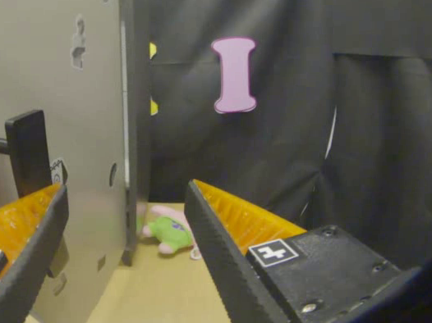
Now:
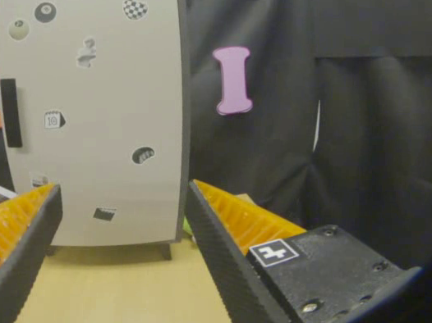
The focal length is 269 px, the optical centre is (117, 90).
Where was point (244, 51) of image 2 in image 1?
[248, 43]
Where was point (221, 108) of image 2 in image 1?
[219, 106]
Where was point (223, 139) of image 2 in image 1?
[222, 140]
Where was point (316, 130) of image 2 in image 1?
[330, 135]
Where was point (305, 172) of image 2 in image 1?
[314, 181]
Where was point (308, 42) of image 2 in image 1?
[325, 35]
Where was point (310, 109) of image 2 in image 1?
[325, 111]
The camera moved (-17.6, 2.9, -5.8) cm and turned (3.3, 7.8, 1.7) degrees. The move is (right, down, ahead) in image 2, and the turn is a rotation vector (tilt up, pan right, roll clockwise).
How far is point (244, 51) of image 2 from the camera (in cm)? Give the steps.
Same point in image 1: (248, 43)
Lens distortion: too large to triangulate
Estimated depth ≈ 104.6 cm
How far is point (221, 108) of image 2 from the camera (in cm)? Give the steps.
Same point in image 1: (219, 106)
Lens distortion: too large to triangulate
Estimated depth ≈ 107.3 cm
